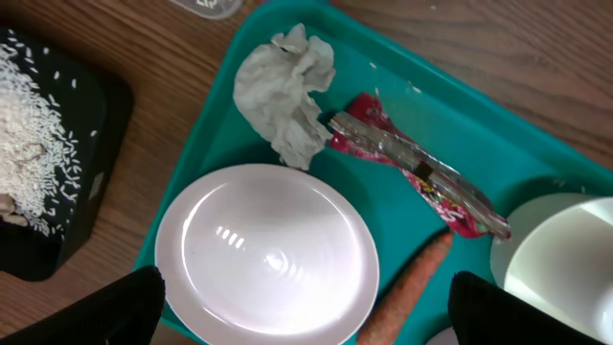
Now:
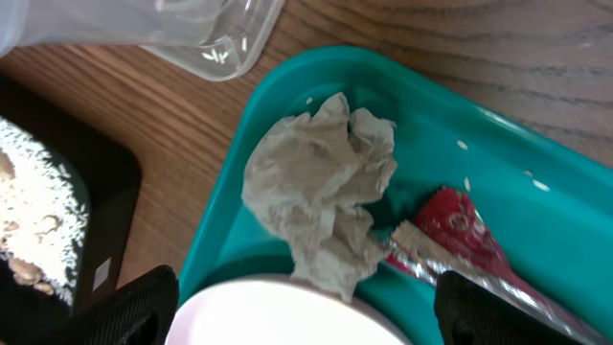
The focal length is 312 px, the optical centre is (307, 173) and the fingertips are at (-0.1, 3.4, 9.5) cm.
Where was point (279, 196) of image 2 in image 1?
[265, 84]
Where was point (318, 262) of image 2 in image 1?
[289, 130]
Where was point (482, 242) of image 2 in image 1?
[386, 122]
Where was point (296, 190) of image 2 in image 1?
[278, 77]
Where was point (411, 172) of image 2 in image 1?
[342, 86]
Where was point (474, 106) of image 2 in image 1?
[378, 36]
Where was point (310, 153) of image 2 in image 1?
[283, 59]
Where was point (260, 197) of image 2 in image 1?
[249, 90]
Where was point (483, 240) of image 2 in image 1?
[386, 121]
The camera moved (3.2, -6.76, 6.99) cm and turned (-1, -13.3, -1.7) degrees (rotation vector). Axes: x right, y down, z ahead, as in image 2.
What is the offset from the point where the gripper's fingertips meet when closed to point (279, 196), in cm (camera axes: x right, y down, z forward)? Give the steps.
Same point in image 1: (265, 84)
Lens distortion: small
Without the rotation = (265, 84) rotated by (1, 13.3, 1.7) degrees = (340, 78)
Disparity in y = 78 - 196 = -118 px
Pixels from centre = 78 - 173 = -95 px
Depth = (focal length * move down - pixels from centre * move ahead) / disparity = (312 * (-6.76) - (-95) * 6.99) / (-118) = (-2109.12 - (-664.05)) / (-118) = -1445.07 / (-118) = 12.2 cm
Right of the camera = (x - centre x) * depth / focal length = (279 - 307) * 12.2 / 312 = -1.1 cm
Down from the camera = (y - centre y) * depth / focal length = (196 - 173) * 12.2 / 312 = 0.9 cm
From the fingertips = (right, down, depth) - fingertips = (-1.1, 0.9, 12.2) - (-0.1, 3.4, 9.5) = (-1.0, -2.5, 2.7) cm
Between the fingers? no
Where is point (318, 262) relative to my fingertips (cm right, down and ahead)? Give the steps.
Same point in image 1: (289, 130)
Lens distortion: small
Without the rotation = (289, 130) rotated by (1, 13.3, 1.7) degrees = (363, 124)
Disparity in y = 124 - 262 = -138 px
Pixels from centre = 124 - 173 = -49 px
Depth = (focal length * move down - pixels from centre * move ahead) / disparity = (312 * (-6.76) - (-49) * 6.99) / (-138) = (-2109.12 - (-342.51)) / (-138) = -1766.61 / (-138) = 12.8 cm
Right of the camera = (x - centre x) * depth / focal length = (318 - 307) * 12.8 / 312 = 0.5 cm
Down from the camera = (y - centre y) * depth / focal length = (262 - 173) * 12.8 / 312 = 3.7 cm
From the fingertips = (right, down, depth) - fingertips = (0.5, 3.7, 12.8) - (-0.1, 3.4, 9.5) = (0.6, 0.3, 3.3) cm
Between the fingers? no
